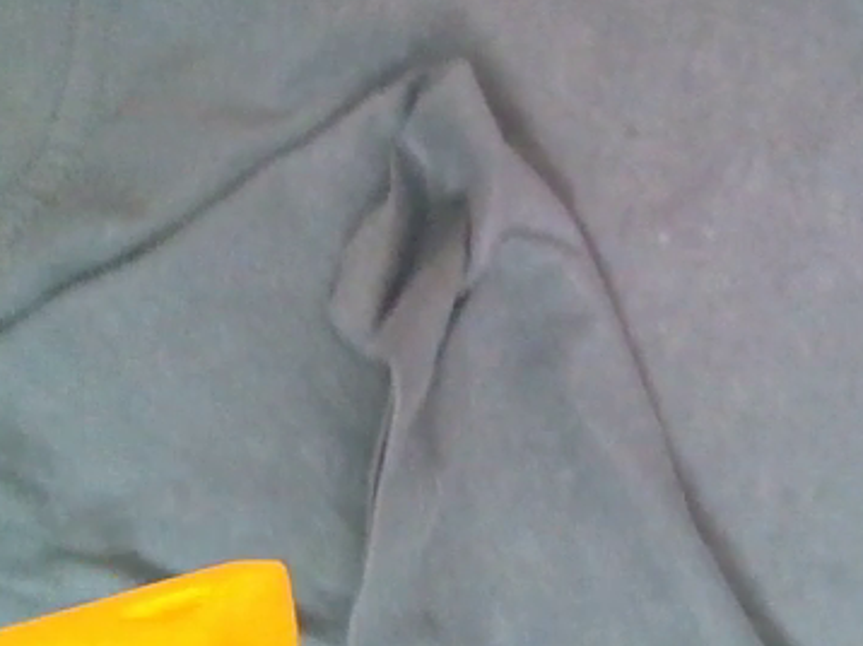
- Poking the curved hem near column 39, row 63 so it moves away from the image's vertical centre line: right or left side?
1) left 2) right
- 2)
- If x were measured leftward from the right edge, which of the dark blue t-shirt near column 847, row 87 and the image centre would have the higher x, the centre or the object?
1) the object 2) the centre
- 2)
